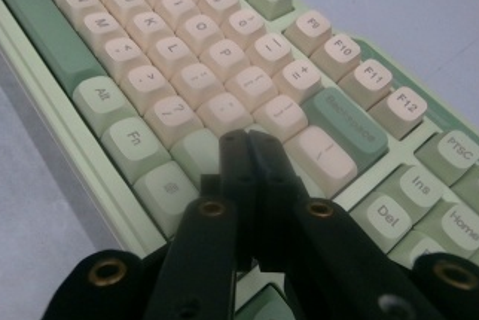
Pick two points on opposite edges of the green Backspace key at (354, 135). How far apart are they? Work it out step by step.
True span ≈ 3.6 cm
Opposite edges: (316, 94), (377, 159)
Span in the image = √((377 − 316)² + (159 − 94)²) = 89 px
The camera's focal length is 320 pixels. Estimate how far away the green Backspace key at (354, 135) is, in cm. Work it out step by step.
Distance = focal length × true span ÷ span in the image = 320 × 3.6 ÷ 89 = 12.9 cm
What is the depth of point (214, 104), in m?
0.129
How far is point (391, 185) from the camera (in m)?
0.122
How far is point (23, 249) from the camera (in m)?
0.118
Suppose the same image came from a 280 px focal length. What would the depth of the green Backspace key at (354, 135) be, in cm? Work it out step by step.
Distance = focal length × true span ÷ span in the image = 280 × 3.6 ÷ 89 = 11.3 cm
